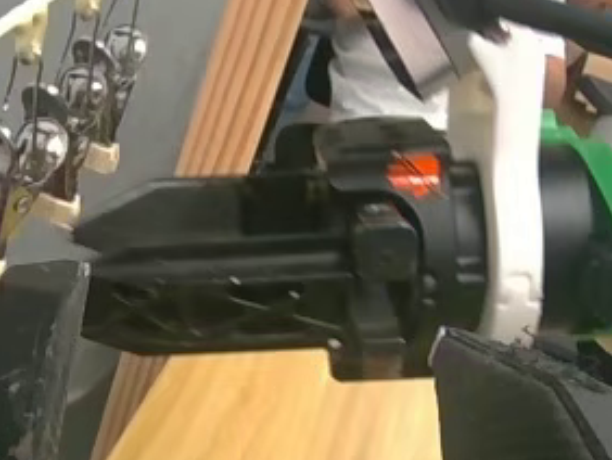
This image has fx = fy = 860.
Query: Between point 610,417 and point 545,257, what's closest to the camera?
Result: Point 610,417 is closer to the camera.
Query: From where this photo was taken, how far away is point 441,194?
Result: The depth is 18.9 cm.
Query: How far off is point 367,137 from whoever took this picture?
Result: Close to 19.8 cm.
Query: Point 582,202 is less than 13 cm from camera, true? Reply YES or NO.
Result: NO.
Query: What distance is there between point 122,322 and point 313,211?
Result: Somewhere around 4.9 cm.
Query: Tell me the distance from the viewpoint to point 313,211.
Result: Estimated at 19.4 cm.
